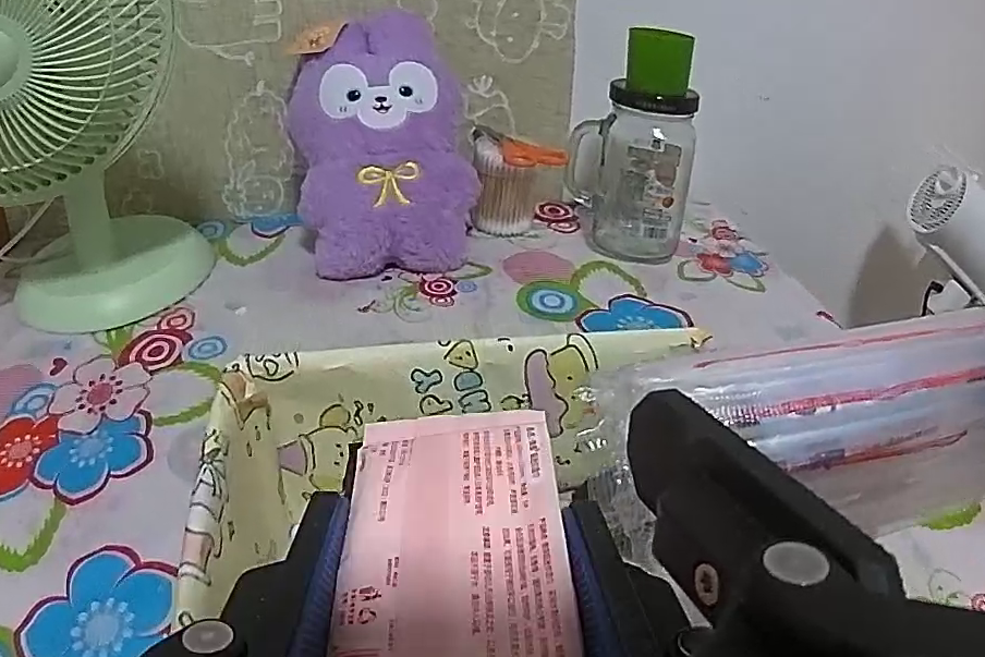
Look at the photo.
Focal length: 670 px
Input: Which is nearer in depth, the purple plush toy or the green desk fan?
Output: green desk fan
Input: Hey, how wide's the purple plush toy (millimeters)? Number only.
Output: 120
Input: The green lid is how far from the camera (millimeters)? Number only.
Output: 459
Input: Could you tell me how far apart the green desk fan at (x=15, y=8) and the green lid at (x=657, y=68) really are (millimeters)? Number only.
Output: 434
